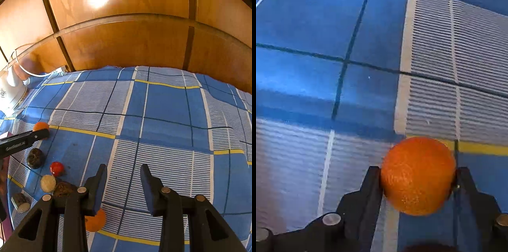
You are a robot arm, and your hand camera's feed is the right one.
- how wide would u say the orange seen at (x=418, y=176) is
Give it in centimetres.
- Around 3.4 centimetres, I'd say.
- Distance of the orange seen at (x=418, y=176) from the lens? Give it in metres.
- About 0.102 metres from the camera.
